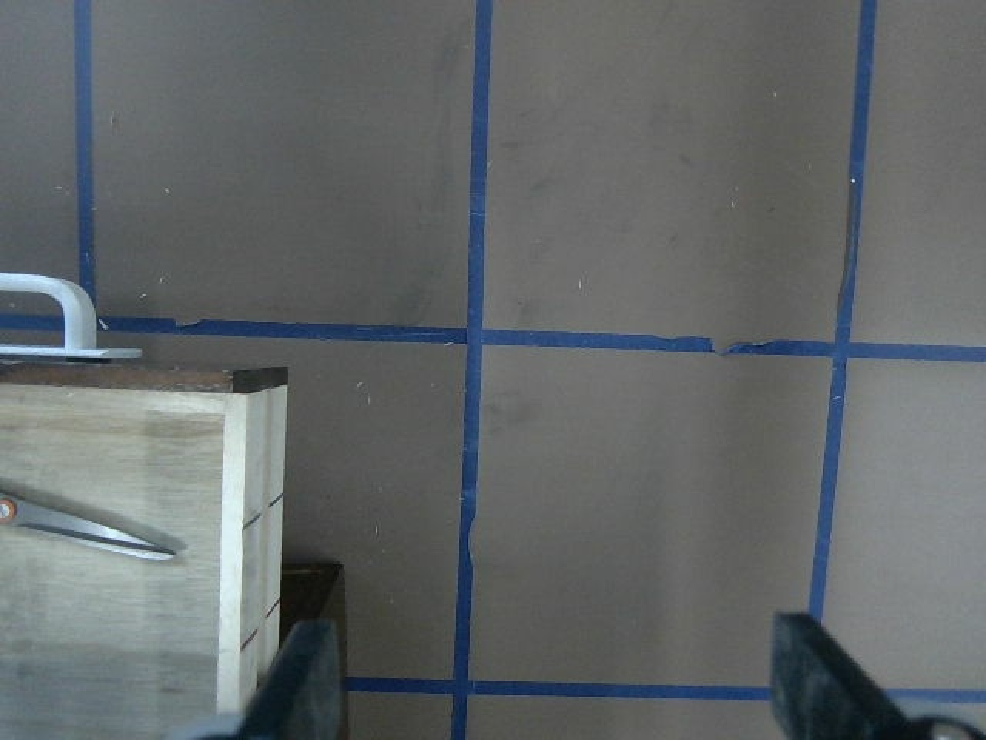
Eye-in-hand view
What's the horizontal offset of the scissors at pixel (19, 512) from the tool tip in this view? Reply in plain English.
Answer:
I need to move sideways to line up with the scissors at pixel (19, 512), and the move is 9.5in left.
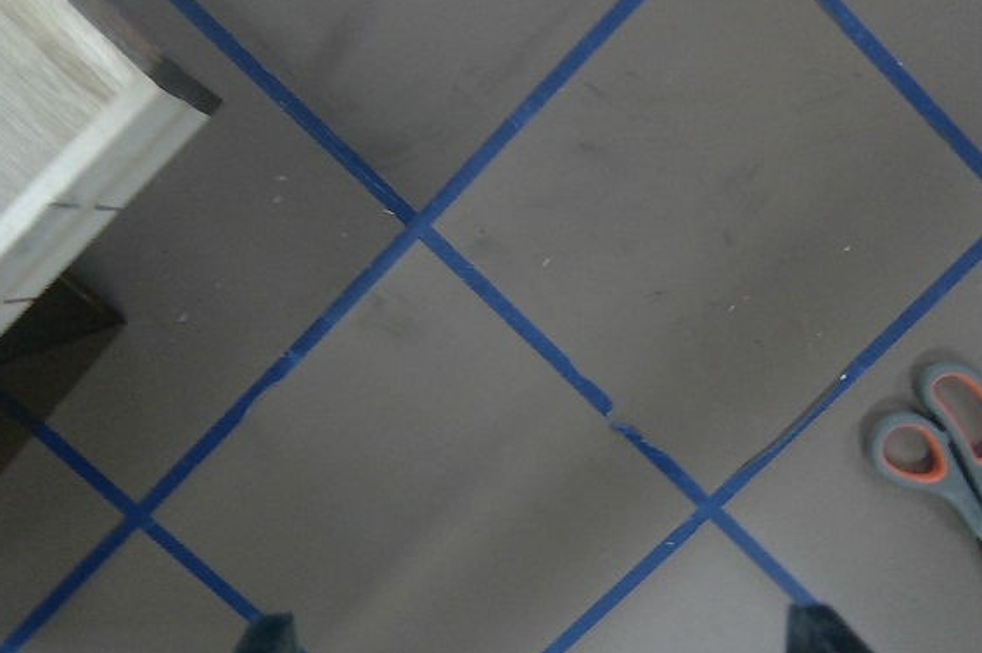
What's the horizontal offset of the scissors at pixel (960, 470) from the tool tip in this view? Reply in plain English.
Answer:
I need to move sideways to line up with the scissors at pixel (960, 470), and the move is 10.6in right.
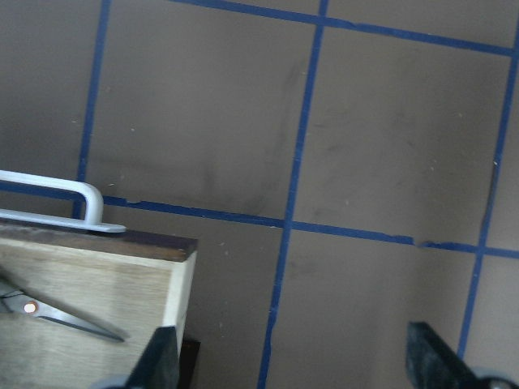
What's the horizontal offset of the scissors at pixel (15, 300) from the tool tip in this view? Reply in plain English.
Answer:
I need to move sideways to line up with the scissors at pixel (15, 300), and the move is 8.7in left.
